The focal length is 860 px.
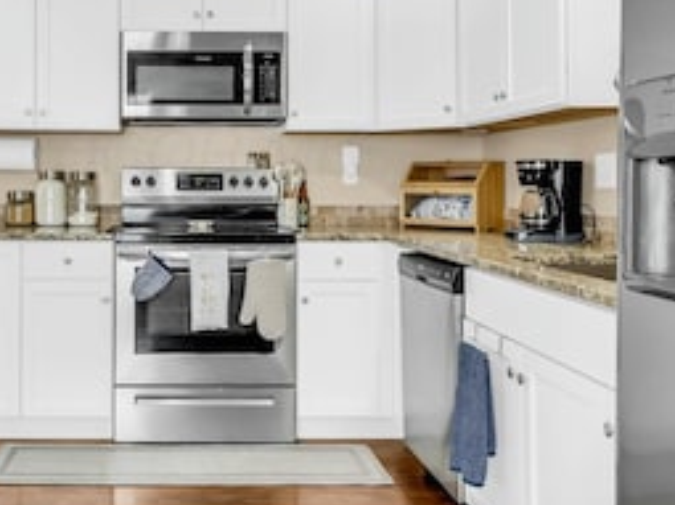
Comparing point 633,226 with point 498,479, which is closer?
point 633,226

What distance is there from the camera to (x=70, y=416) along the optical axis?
11.7 feet

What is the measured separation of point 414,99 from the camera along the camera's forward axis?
3895mm

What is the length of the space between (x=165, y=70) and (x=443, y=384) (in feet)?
6.08

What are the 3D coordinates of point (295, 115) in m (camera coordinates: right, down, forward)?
(-0.20, -0.64, 3.96)

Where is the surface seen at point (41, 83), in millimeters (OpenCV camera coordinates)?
(-1350, -767, 3723)

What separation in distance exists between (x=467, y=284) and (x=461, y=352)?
0.24 m

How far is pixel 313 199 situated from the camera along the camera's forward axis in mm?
4305

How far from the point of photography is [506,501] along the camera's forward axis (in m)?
2.58

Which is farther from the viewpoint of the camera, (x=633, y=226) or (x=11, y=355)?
(x=11, y=355)

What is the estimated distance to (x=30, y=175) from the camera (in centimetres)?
411

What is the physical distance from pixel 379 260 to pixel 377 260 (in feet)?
0.04

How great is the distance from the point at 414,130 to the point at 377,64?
358 millimetres

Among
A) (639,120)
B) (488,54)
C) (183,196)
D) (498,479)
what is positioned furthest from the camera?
(183,196)

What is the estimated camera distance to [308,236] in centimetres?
358

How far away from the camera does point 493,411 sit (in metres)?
2.62

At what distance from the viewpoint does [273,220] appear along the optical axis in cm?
414

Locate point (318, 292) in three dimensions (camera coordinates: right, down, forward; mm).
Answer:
(-89, 156, 3619)

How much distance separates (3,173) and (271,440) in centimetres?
185

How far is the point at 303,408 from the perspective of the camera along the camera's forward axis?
3.66 meters

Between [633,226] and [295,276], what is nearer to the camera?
[633,226]

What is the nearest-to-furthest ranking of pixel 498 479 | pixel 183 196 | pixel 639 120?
pixel 639 120
pixel 498 479
pixel 183 196

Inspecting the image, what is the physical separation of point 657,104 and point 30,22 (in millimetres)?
3125
